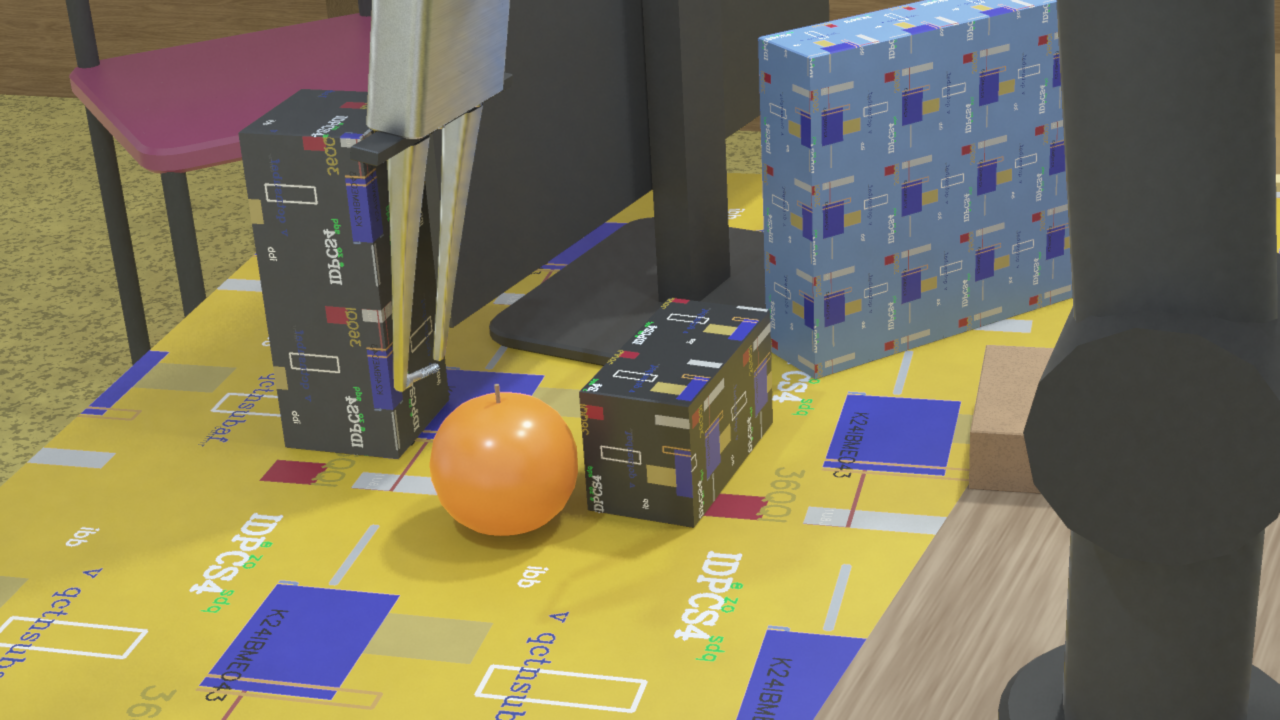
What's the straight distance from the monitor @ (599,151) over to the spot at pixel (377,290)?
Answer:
Somewhere around 7.1 inches.
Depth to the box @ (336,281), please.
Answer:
Close to 42.2 inches.
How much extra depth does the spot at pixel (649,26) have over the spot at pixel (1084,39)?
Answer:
20.7 inches, approximately.
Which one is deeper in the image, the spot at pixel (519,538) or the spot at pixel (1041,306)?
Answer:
The spot at pixel (1041,306) is the farther one.
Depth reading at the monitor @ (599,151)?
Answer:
Its depth is about 46.1 inches.
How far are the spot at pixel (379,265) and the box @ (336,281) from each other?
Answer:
It comes to 1.1 inches.
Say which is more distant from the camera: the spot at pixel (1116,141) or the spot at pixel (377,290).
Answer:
The spot at pixel (377,290) sits farther back.
